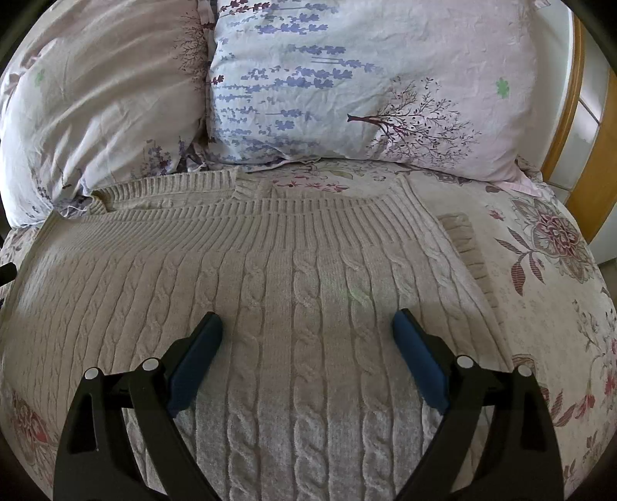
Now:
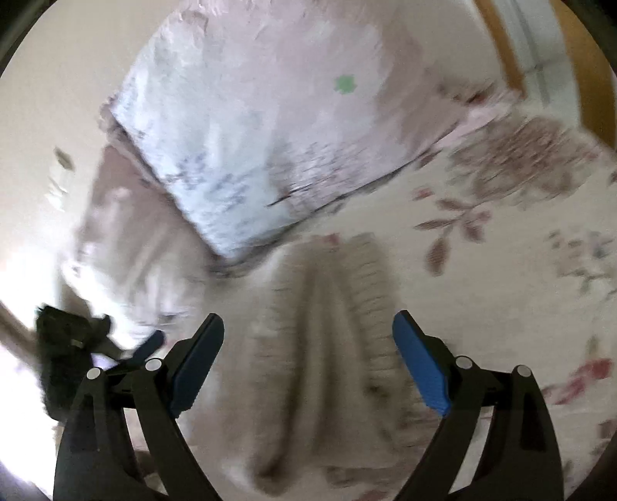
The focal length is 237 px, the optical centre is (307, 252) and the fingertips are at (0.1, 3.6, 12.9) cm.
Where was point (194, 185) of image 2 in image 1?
[275, 28]
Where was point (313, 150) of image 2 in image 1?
[443, 105]
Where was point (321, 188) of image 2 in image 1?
[413, 142]
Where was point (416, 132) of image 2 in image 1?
[503, 164]
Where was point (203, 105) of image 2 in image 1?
out of view
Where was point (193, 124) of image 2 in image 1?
out of view
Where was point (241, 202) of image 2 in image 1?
[321, 88]
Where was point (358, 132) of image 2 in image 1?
[485, 127]
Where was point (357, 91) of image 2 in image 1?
[505, 101]
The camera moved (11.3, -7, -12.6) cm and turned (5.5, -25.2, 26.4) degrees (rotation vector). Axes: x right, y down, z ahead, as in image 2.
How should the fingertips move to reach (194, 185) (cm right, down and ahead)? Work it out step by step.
Match in image 1: (275, 28)
Lens distortion: too large to triangulate
Estimated depth: about 29.6 cm
Right of the camera: about -15.7 cm
Down from the camera: about -9.4 cm
Offset = (right, down, depth) - fingertips = (-15.7, -9.4, 29.6) - (0.1, 3.6, 12.9) = (-15.8, -13.0, 16.7) cm
Would the fingertips close on that exact spot? no
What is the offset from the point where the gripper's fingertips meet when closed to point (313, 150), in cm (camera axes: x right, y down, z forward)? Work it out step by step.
Match in image 1: (443, 105)
Lens distortion: too large to triangulate
Estimated depth: about 25.2 cm
Right of the camera: about 0.7 cm
Down from the camera: about -11.5 cm
Offset = (right, down, depth) - fingertips = (0.7, -11.5, 25.2) - (0.1, 3.6, 12.9) = (0.6, -15.1, 12.3) cm
Would the fingertips close on that exact spot? no
